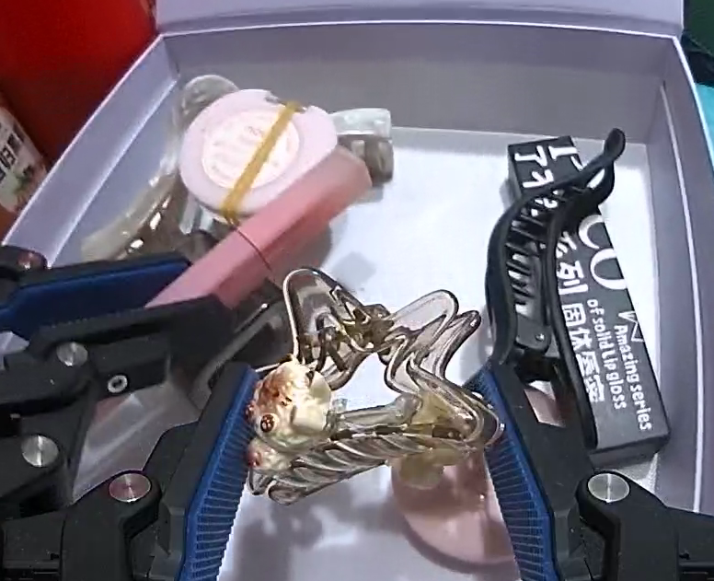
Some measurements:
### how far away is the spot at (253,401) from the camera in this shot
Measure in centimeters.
The estimated depth of the spot at (253,401) from the camera is 10.8 cm.

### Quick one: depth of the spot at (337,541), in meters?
Measured from the camera, the spot at (337,541) is 0.153 m away.

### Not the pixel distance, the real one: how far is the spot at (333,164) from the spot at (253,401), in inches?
The estimated distance from the spot at (253,401) to the spot at (333,164) is 3.2 in.

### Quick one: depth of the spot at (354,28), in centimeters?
Looking through the camera, the spot at (354,28) is about 20.1 cm away.

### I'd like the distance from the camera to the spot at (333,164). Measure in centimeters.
The estimated depth of the spot at (333,164) from the camera is 16.1 cm.

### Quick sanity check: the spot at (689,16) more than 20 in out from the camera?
no

